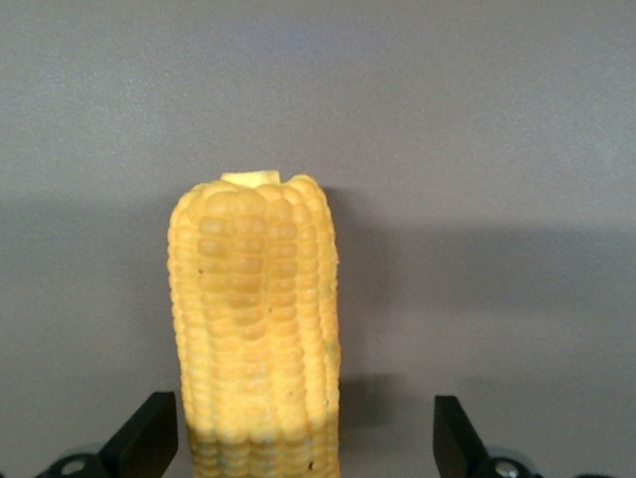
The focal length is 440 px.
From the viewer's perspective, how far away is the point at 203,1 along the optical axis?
0.492ft

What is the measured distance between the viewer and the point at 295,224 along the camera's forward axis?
11.9 centimetres

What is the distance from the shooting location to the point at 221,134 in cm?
15.6

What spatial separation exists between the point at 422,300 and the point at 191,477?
0.376ft

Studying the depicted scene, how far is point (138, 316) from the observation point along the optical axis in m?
0.165

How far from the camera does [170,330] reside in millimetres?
166

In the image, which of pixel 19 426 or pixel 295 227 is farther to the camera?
pixel 19 426

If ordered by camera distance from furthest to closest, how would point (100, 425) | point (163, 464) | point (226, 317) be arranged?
point (100, 425) > point (163, 464) > point (226, 317)

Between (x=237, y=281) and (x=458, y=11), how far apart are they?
0.116 m

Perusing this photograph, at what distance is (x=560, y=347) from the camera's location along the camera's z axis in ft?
0.527

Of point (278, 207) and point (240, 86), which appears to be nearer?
point (278, 207)

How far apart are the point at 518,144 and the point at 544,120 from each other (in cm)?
1.2

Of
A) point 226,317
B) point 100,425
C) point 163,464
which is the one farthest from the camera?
point 100,425

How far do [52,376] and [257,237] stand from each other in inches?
4.49

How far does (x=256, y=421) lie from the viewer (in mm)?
121

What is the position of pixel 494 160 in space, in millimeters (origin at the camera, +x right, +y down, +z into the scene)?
(63, -28, 153)

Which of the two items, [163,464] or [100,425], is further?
[100,425]

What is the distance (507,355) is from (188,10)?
0.551ft

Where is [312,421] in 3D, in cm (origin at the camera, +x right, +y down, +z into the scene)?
(-0.2, 5.3, 12.7)

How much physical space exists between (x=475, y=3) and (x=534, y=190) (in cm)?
6.7

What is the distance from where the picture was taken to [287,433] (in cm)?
12.3

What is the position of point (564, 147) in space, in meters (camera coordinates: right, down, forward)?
(0.087, -0.033, 0.151)

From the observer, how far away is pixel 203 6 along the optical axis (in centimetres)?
15.0
